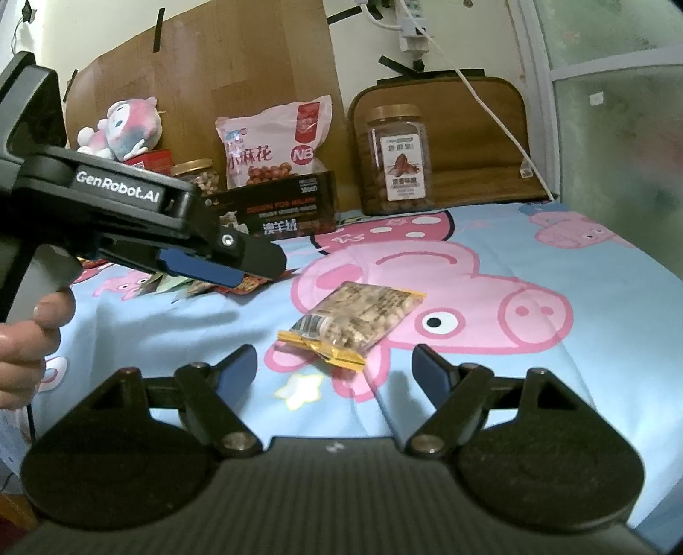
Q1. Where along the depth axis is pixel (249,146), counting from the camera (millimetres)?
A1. 542 millimetres

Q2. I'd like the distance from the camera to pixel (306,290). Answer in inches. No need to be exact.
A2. 11 inches

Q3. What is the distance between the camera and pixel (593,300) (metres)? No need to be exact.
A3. 0.18 metres

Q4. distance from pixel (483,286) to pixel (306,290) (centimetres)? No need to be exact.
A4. 14 centimetres

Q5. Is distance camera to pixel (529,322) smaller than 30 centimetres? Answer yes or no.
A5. yes

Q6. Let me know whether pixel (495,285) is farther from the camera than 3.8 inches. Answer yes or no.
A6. yes

